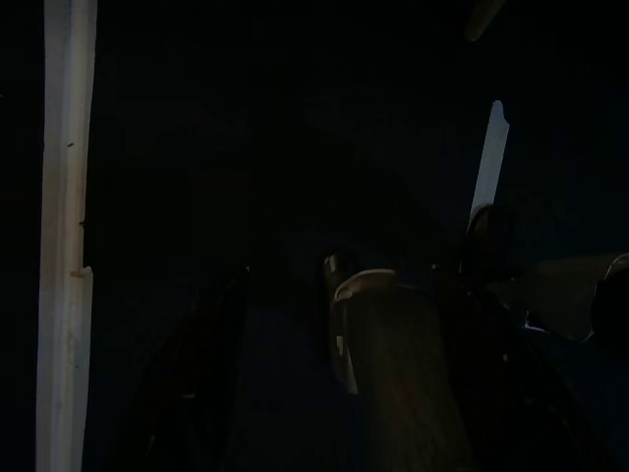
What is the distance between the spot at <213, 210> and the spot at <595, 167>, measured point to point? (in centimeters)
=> The distance is about 61.6 cm.
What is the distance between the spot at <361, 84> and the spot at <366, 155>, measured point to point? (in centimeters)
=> The distance is about 10.5 cm.
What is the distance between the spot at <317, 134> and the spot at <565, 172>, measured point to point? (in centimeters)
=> The distance is about 40.9 cm.
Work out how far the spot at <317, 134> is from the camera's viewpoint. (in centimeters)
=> Close to 59.3 cm.
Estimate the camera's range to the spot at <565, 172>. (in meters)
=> 0.645 m.
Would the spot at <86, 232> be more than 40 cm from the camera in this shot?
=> yep
